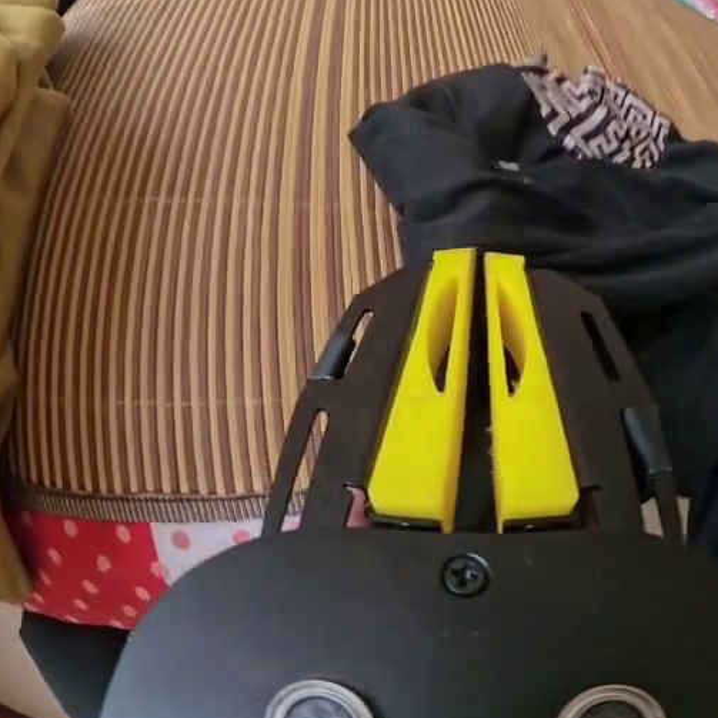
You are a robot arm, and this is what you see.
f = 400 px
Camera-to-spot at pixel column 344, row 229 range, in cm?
About 27.8 centimeters
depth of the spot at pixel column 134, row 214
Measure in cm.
About 25.3 centimeters
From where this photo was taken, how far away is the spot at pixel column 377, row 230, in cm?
About 28.3 centimeters
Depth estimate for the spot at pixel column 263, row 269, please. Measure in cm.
About 26.3 centimeters
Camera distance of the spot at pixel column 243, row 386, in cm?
About 24.9 centimeters
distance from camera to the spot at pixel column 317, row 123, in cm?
About 29.1 centimeters
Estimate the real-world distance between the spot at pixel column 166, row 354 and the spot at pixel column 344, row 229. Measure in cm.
About 14.4 centimeters
